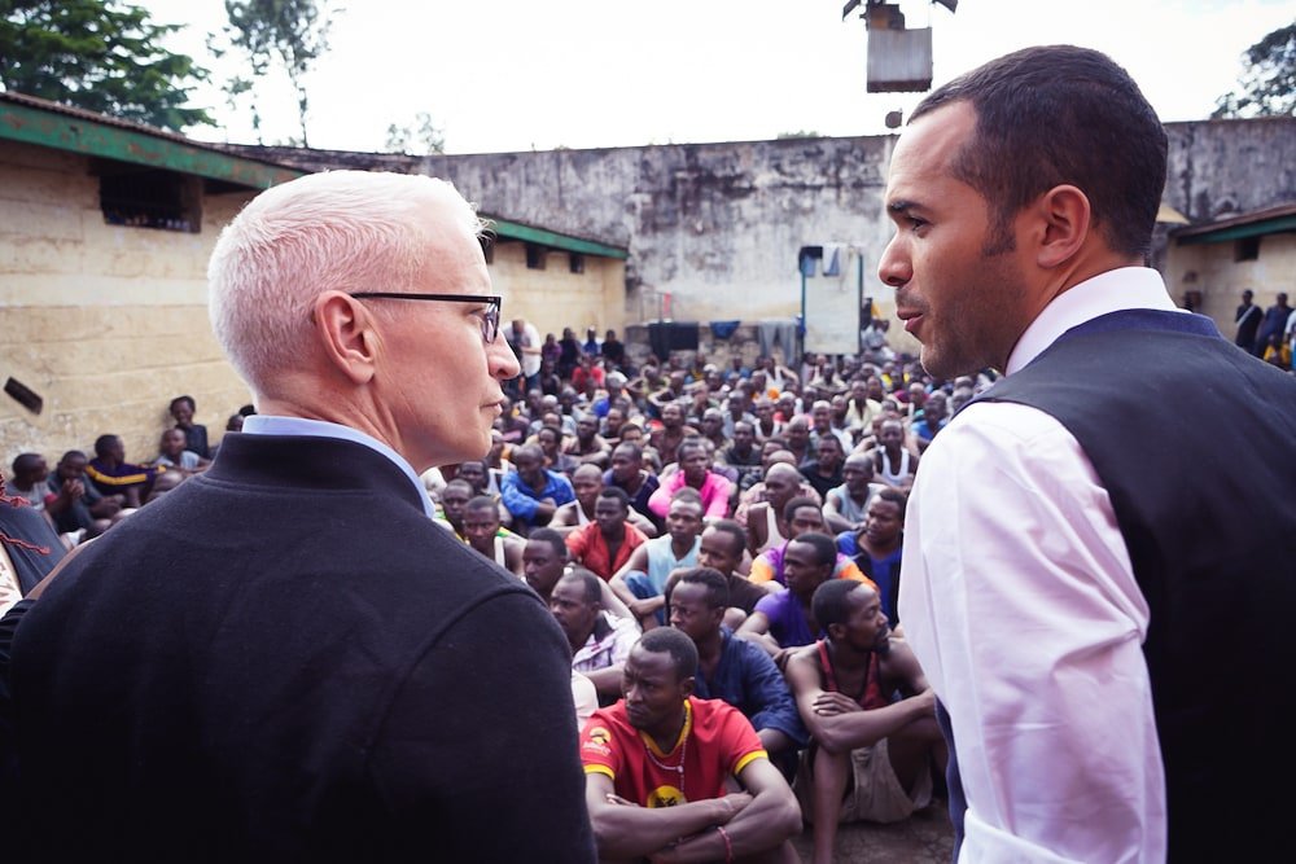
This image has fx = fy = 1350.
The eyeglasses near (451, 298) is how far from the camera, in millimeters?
roughly 1164 millimeters
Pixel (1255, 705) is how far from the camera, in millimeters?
roughly 1126 millimeters
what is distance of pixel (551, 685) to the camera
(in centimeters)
roughly 111.4 centimeters
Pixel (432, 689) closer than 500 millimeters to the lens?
no
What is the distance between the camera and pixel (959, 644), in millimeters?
roughly 1126 millimeters
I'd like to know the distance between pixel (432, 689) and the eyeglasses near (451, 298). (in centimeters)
roughly 33.1 centimeters
